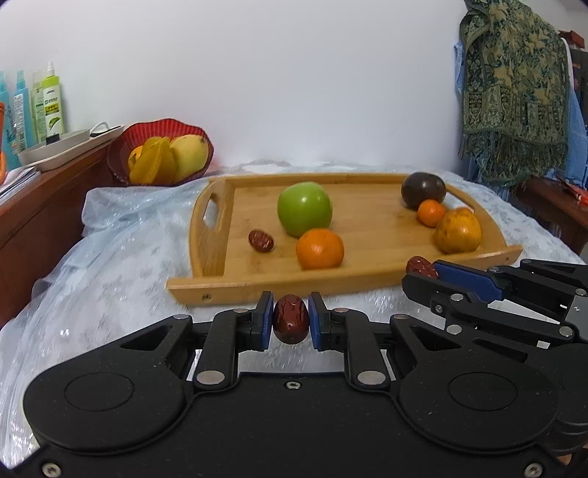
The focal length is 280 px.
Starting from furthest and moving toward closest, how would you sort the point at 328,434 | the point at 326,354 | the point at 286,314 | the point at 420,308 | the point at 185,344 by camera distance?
the point at 420,308
the point at 326,354
the point at 286,314
the point at 185,344
the point at 328,434

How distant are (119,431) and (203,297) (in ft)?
0.59

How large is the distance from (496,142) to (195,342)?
30.81 inches

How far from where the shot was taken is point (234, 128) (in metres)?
0.63

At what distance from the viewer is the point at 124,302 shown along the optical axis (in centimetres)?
22.0

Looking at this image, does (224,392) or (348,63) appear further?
(348,63)

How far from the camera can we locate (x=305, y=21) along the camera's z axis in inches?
20.14

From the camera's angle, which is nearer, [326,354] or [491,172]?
[326,354]

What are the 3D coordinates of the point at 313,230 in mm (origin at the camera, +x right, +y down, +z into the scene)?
(18, -1, 239)

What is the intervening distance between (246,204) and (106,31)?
0.62 meters

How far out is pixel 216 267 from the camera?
0.24 metres

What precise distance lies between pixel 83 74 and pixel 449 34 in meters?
1.01

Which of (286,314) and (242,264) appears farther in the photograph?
(242,264)

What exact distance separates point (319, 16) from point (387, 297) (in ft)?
2.10

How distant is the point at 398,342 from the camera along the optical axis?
0.08m

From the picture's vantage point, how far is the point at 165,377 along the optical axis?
0.06 metres

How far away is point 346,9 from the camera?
0.50m

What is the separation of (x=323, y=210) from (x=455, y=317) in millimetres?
184

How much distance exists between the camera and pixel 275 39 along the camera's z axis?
20.83 inches

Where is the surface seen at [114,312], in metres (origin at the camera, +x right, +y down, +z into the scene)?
(-0.166, 0.076, 0.208)

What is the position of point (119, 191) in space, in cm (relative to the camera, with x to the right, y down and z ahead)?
(-26.0, -6.1, 35.2)

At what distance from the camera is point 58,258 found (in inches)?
11.66

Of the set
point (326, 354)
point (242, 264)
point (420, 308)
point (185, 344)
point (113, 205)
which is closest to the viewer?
point (185, 344)
